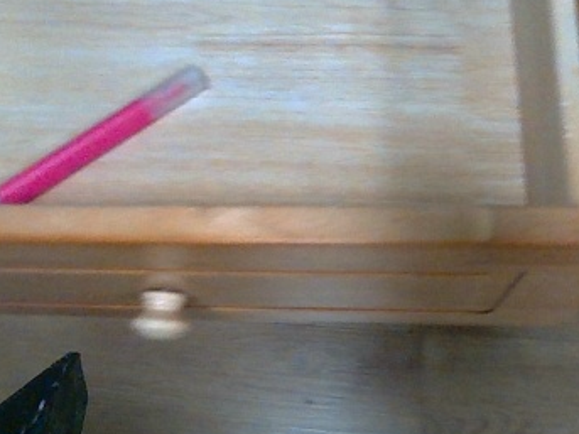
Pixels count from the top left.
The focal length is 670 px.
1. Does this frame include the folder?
No
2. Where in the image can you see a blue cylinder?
No blue cylinder in view
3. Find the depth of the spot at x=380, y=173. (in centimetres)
Approximately 34.7 cm
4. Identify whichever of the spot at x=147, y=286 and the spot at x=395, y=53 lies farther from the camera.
The spot at x=395, y=53
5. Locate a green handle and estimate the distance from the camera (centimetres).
Not visible
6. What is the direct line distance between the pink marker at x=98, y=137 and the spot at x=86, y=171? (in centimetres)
Approximately 2.1 cm
